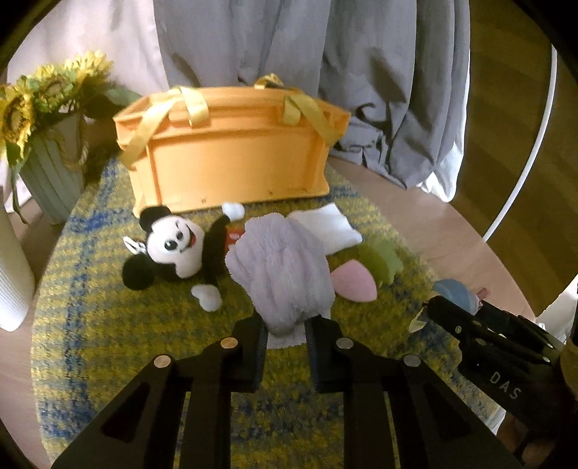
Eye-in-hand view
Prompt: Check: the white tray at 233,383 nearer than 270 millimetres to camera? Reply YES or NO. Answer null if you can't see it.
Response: null

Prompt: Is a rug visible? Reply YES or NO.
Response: YES

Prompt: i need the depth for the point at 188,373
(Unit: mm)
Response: 64 millimetres

